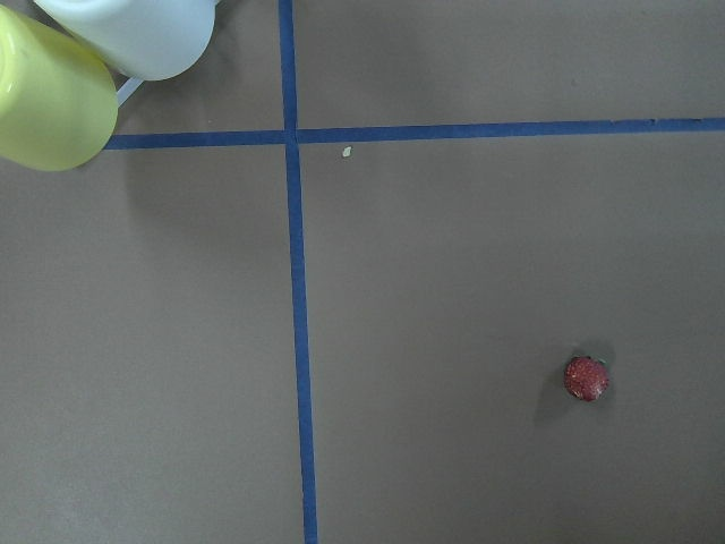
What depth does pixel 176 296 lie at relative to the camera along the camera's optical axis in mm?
377

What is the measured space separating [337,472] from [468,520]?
0.11 meters

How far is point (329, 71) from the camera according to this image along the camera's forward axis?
1.214 ft

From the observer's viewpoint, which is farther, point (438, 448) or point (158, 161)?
point (438, 448)

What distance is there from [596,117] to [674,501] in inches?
11.84

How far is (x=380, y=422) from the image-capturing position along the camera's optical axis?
15.41 inches

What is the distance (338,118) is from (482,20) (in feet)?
0.40

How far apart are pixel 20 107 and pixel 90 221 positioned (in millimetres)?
157

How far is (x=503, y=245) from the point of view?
386mm

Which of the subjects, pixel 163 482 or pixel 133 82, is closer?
pixel 133 82

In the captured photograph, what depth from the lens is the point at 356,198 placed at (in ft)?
1.24

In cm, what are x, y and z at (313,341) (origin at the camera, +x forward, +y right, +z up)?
(38.4, -3.6, -4.9)

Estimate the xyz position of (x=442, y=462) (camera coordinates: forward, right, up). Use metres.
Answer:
(0.396, 0.060, -0.141)

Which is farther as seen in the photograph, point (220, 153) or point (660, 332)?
point (660, 332)

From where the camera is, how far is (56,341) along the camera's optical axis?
0.38m

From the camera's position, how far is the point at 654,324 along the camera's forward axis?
396mm

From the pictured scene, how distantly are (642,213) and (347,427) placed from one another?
0.885 ft

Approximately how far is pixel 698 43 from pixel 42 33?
1.373 ft

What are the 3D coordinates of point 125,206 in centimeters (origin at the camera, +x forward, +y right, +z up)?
(37.0, -16.7, 4.8)

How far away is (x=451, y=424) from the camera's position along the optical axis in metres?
0.39

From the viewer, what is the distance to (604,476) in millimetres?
403
